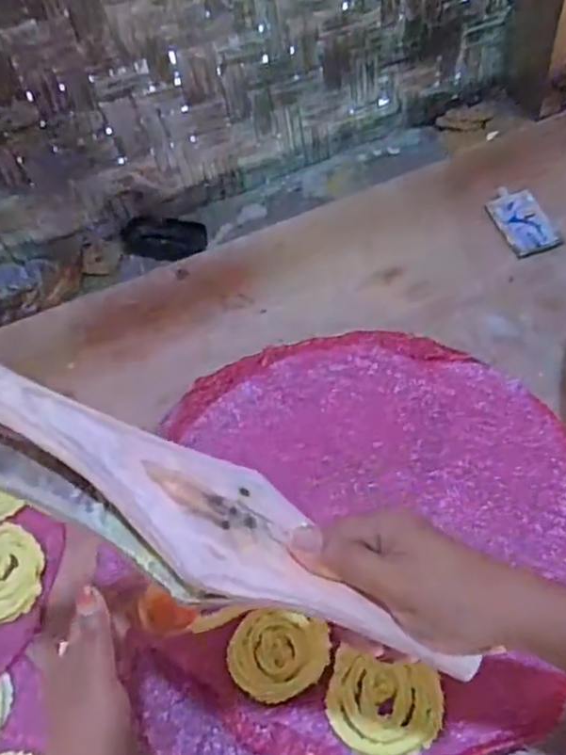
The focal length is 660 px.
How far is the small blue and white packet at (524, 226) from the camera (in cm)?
72.4
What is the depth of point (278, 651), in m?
0.47
